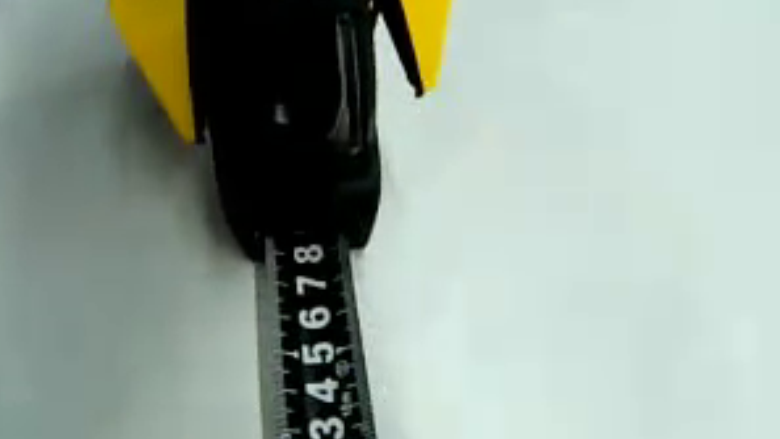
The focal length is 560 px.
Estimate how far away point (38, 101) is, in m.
0.224
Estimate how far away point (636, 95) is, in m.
0.214
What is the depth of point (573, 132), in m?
0.200
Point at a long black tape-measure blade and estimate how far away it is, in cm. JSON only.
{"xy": [316, 358], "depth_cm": 13.3}
